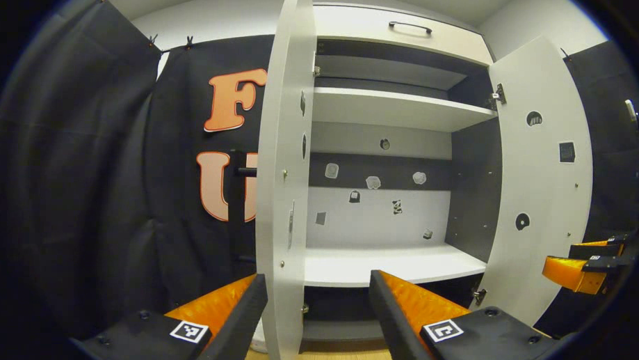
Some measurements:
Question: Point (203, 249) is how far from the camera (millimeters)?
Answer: 844 mm.

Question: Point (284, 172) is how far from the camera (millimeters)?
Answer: 198 mm.

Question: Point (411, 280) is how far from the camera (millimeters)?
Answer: 404 mm.

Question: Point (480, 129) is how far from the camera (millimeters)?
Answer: 491 mm.

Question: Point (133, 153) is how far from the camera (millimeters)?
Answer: 705 mm.

